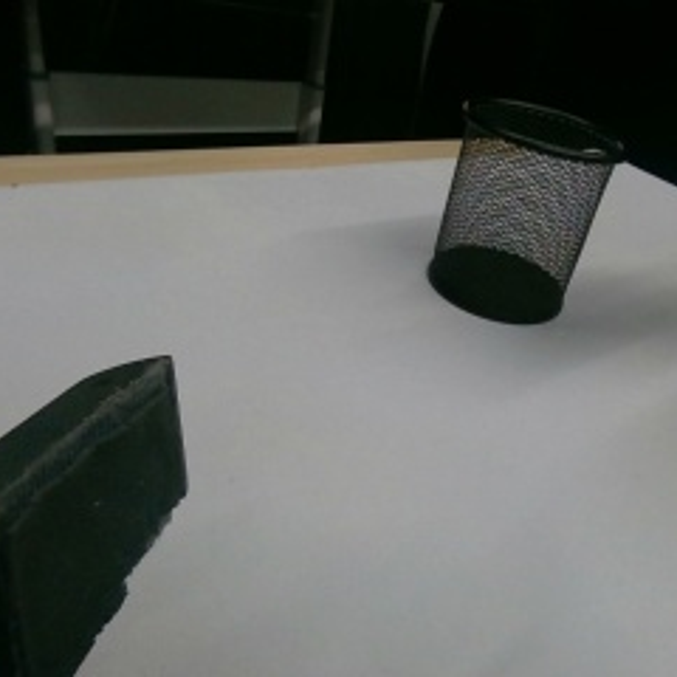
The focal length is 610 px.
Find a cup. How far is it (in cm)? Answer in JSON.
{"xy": [540, 159], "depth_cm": 28.9}
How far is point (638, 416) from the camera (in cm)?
29.7
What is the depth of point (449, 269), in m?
0.34
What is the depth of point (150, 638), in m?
0.16
